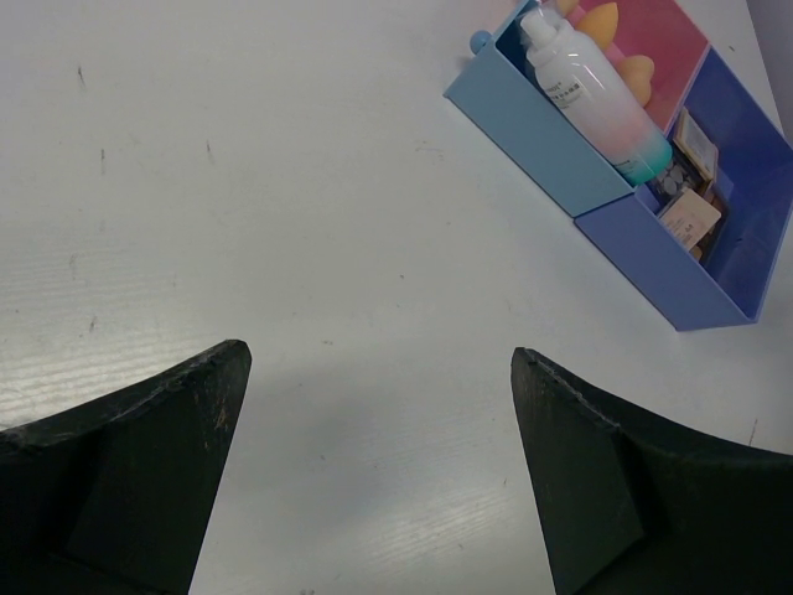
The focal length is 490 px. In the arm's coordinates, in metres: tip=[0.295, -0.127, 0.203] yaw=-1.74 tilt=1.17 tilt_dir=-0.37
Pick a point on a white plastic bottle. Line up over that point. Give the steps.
White plastic bottle: at (576, 77)
Where the gripper would land: (266, 391)
Offset right in the picture ≈ 0.177 m
Offset up in the picture ≈ 0.214 m
Picture right, in the arm's axes = (cos(yaw), sin(yaw)) = (cos(-1.74), sin(-1.74)) = (-0.168, -0.986)
Picture up, in the arm's axes = (-sin(yaw), cos(yaw)) = (0.986, -0.168)
Move = offset right × picture right + offset up × picture up = 0.177 × (-0.168, -0.986) + 0.214 × (0.986, -0.168) = (0.181, -0.210) m
Target = tip + move = (0.295, -0.127) + (0.181, -0.210) = (0.476, -0.337) m
Distance to move = √(0.181² + (-0.210)²) = 0.277 m
Lined up to begin with (within 0.02 m)? 0.277 ≥ 0.02, so no
